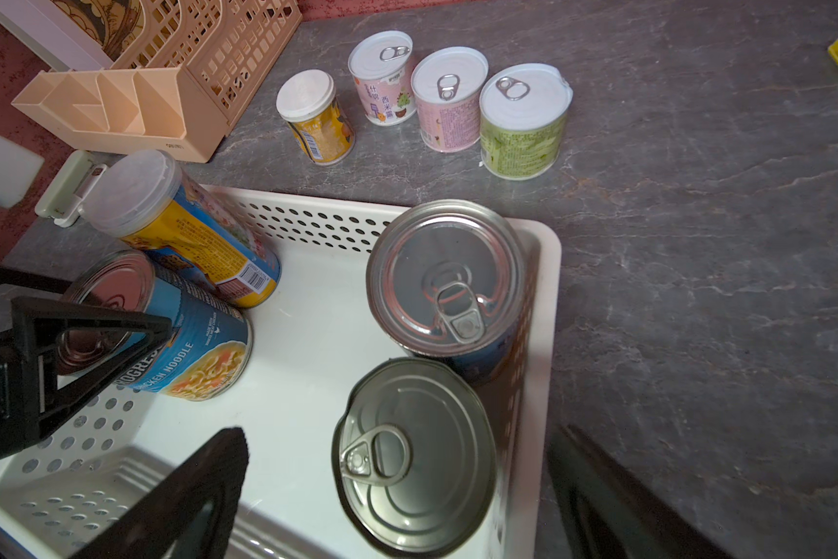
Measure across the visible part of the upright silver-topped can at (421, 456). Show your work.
Physical size ≈ 7.4 cm
Opposite edges: (332, 456), (497, 456)
Apparent size = 497 - 332 = 165 px
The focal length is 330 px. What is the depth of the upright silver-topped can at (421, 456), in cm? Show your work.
Depth = focal length * physical size / apparent size = 330 * 7.4 / 165 = 14.8 cm
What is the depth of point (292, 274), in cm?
33.7
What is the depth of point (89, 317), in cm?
17.4
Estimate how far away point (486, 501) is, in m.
0.13
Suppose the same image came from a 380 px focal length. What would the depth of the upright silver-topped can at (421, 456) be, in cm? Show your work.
Depth = focal length * physical size / apparent size = 380 * 7.4 / 165 = 17.0 cm
